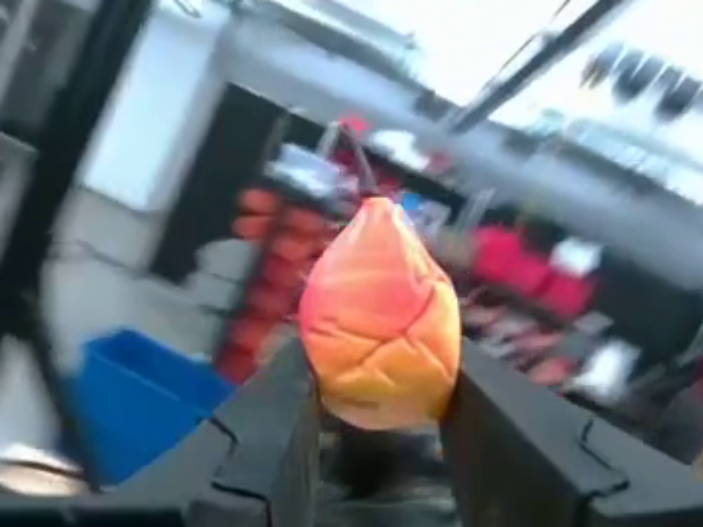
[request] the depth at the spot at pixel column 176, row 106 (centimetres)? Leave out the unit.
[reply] 475.6
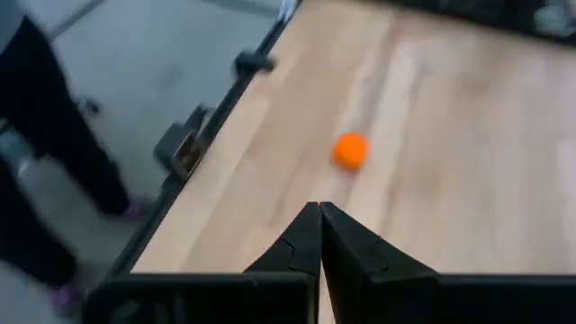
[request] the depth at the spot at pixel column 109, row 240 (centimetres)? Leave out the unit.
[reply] 113.0
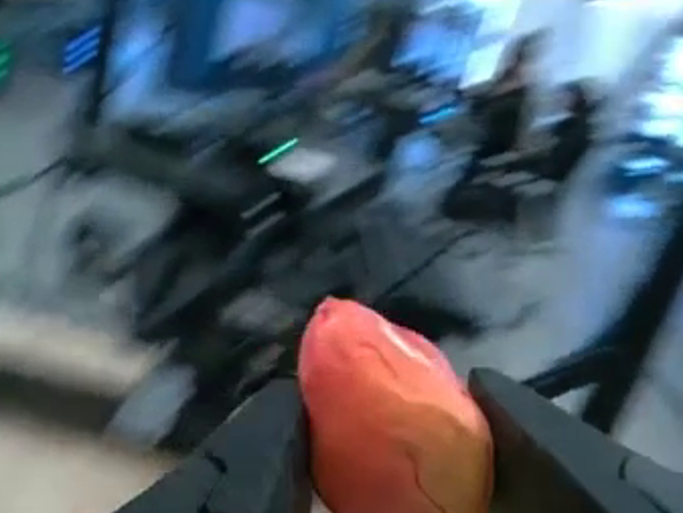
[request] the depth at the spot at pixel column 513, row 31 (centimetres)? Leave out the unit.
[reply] 383.3
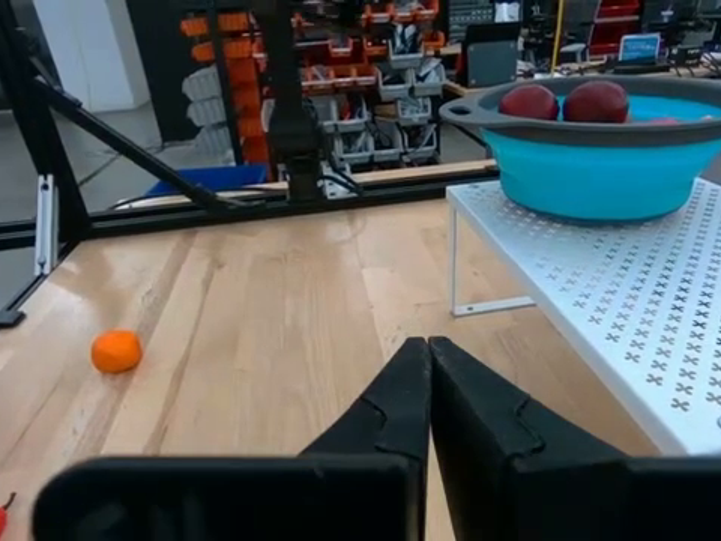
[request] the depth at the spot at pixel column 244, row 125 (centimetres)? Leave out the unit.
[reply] 278.2
